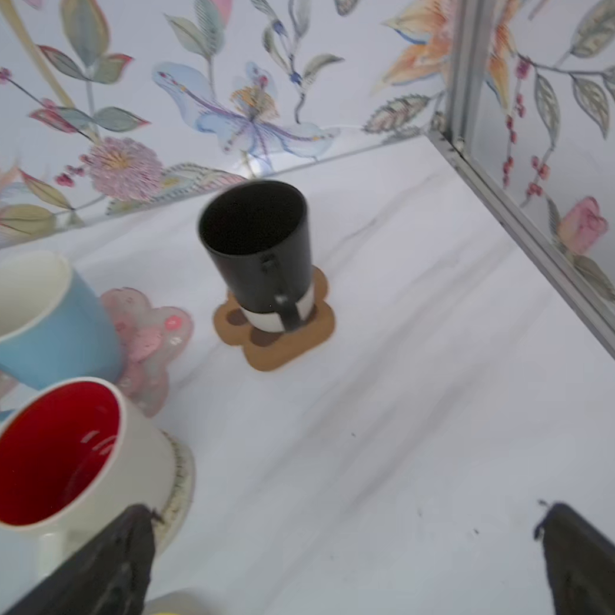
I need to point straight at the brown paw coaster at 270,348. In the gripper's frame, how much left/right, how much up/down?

Shift 63 mm left and 110 mm down.

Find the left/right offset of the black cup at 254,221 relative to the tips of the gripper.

Best guess: 75 mm left.

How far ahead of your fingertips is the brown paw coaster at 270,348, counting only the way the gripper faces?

That'd be 242 mm.

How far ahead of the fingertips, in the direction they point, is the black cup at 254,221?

Around 285 mm forward.

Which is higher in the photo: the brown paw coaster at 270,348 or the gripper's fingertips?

The brown paw coaster at 270,348 is higher in the photo.

